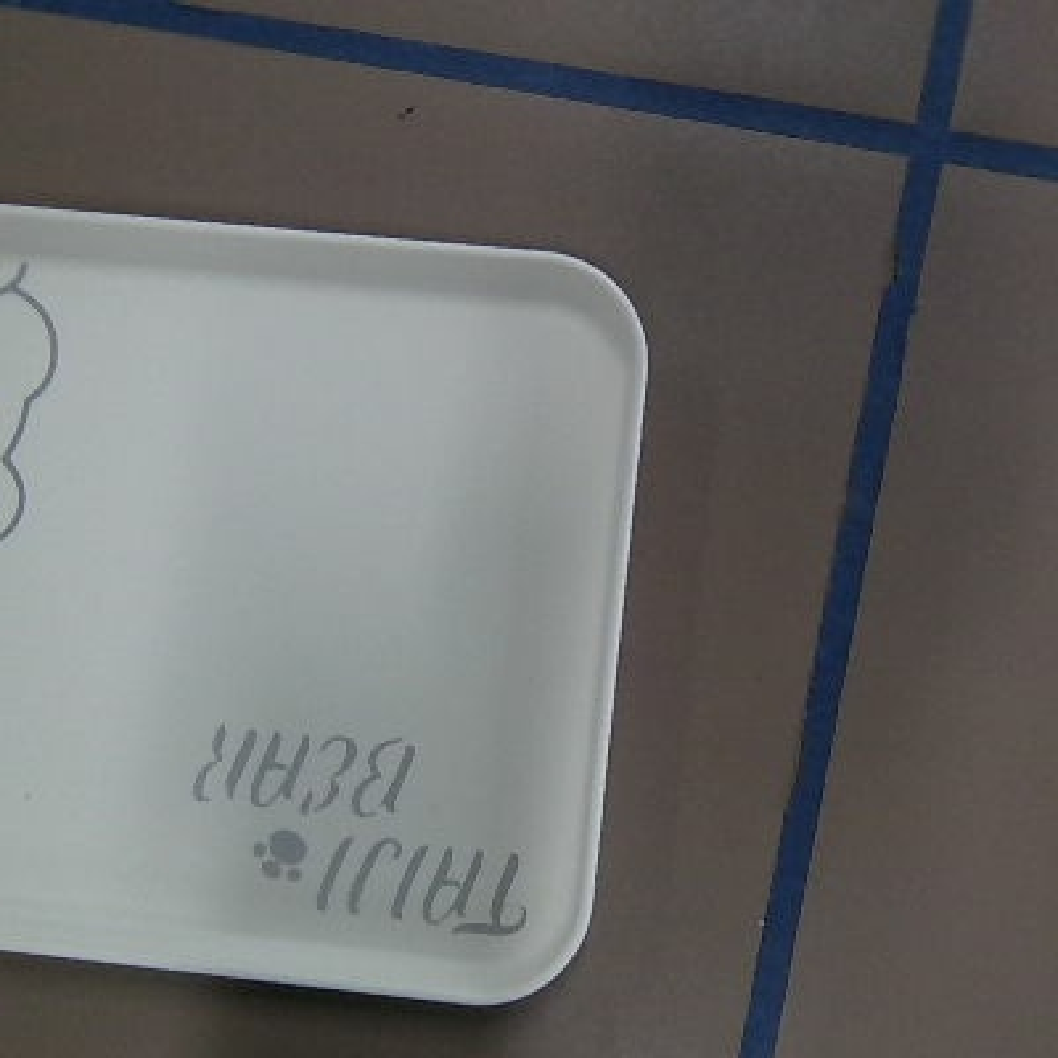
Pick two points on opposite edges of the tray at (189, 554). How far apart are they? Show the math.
Real size: about 22.5 cm
Opposite edges: (137, 963), (201, 223)
Apparent size = sqrt((201 - 137)^2 + (963 - 223)^2) = 743 px
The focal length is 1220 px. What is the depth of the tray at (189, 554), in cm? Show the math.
Depth = focal length * real size / apparent size = 1220 * 22.5 / 743 = 36.9 cm
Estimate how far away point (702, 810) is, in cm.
36.6
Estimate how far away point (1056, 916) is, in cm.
36.3
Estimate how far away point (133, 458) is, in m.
0.375
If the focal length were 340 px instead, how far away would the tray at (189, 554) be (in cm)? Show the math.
Depth = focal length * real size / apparent size = 340 * 22.5 / 743 = 10.3 cm
